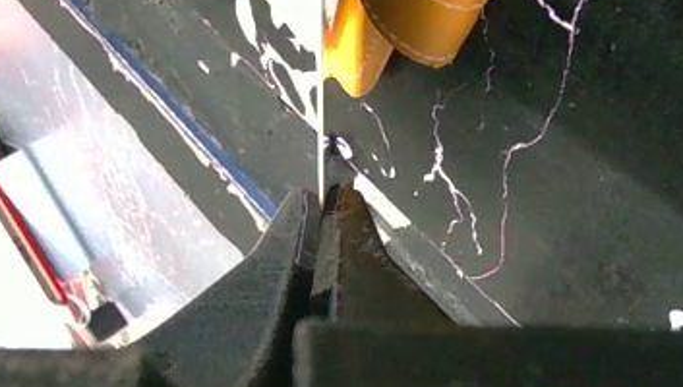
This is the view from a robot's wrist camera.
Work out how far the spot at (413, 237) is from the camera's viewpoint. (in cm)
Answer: about 23 cm
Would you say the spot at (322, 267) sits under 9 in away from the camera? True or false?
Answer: true
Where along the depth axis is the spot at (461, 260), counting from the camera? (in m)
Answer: about 0.21 m
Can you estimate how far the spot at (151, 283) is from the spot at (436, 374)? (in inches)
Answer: about 22 in
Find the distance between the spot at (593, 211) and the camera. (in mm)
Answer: about 163 mm
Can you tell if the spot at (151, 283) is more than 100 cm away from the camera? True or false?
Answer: false
